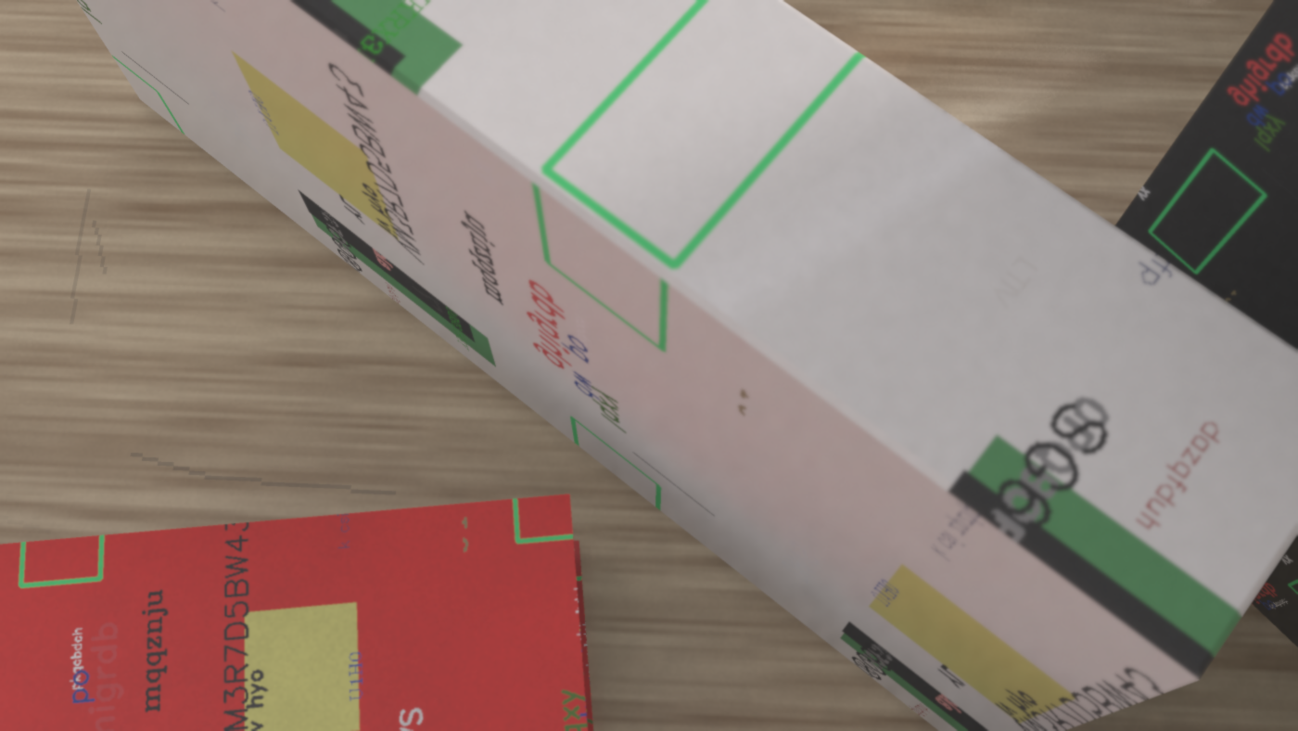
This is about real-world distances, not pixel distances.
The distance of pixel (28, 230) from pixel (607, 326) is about 139 millimeters.
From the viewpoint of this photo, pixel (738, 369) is 161 millimeters away.
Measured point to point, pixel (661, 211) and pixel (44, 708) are 120 millimeters apart.
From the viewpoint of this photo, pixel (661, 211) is 156 millimeters away.
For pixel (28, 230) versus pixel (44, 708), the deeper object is pixel (28, 230).
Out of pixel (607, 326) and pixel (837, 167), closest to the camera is pixel (837, 167).
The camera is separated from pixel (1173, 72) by 277 millimeters.
